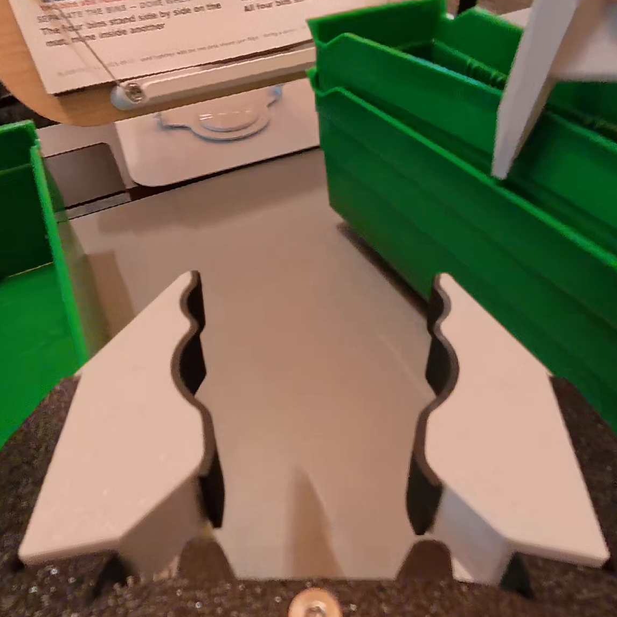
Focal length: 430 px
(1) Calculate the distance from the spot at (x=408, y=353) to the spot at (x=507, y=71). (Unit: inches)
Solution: 7.1 inches
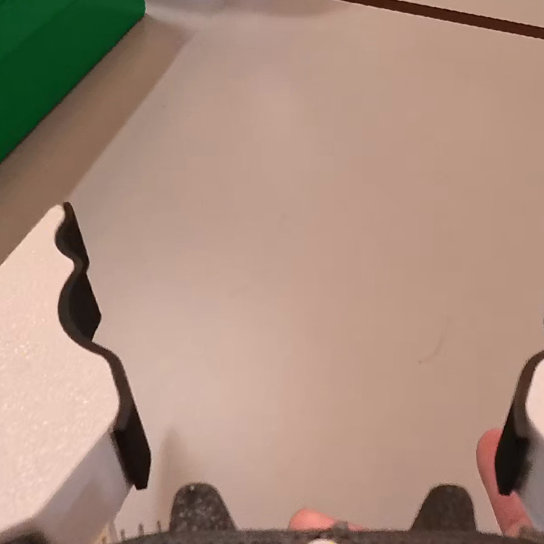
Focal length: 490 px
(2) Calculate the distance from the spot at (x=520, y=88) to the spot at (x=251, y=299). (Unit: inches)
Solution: 10.2 inches
